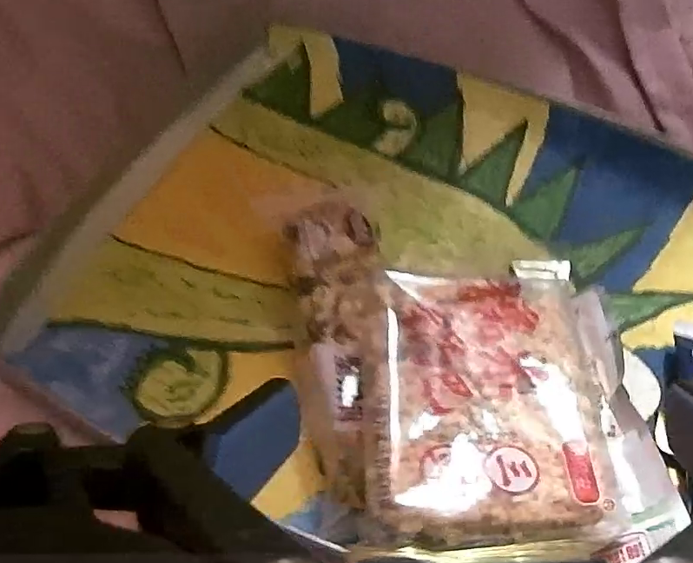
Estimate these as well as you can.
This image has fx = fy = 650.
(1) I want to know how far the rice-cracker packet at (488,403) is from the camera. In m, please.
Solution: Somewhere near 0.190 m.
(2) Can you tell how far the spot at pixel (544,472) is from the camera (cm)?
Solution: 17.6 cm.
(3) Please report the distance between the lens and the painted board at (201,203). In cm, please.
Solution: Roughly 30.8 cm.
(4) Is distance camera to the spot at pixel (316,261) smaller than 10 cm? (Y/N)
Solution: N.
